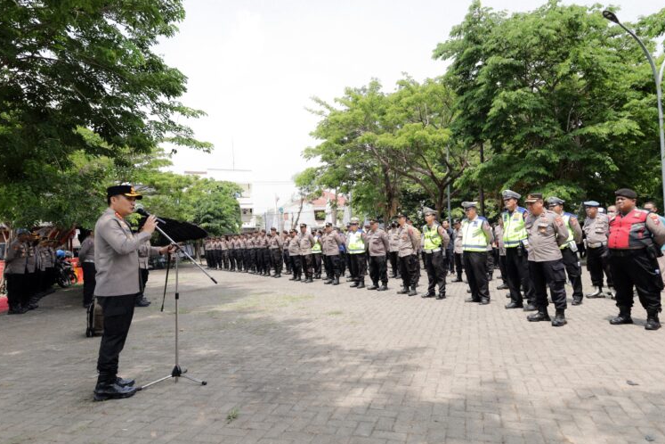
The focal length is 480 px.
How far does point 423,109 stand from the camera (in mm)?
23492

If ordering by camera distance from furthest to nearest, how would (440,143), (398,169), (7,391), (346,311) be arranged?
(398,169), (440,143), (346,311), (7,391)

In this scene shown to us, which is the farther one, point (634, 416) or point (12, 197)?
point (12, 197)

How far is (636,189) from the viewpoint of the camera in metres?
21.2

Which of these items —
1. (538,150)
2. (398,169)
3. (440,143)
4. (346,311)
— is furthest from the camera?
(398,169)

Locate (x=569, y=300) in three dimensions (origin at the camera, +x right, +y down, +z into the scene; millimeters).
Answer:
(4697, 1562, 9417)

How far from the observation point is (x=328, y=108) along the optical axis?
25631 mm

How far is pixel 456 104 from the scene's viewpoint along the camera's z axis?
2097 cm

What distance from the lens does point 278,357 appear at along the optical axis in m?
5.72

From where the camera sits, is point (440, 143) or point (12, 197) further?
point (440, 143)

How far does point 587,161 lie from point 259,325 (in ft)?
52.7

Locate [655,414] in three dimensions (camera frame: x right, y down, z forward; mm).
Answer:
(2454, 1457, 3604)

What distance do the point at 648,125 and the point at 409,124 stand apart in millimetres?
9376

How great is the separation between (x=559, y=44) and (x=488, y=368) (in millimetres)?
17370

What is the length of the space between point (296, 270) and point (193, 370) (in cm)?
1240

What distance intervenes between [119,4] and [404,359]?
772 cm

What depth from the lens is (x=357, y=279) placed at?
563 inches

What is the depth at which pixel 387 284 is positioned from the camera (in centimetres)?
1365

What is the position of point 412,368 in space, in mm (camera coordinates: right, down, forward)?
(850, 1553, 5048)

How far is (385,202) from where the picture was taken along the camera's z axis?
2827 cm

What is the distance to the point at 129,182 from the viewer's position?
14.1 m

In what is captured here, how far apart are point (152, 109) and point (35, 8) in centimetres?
312
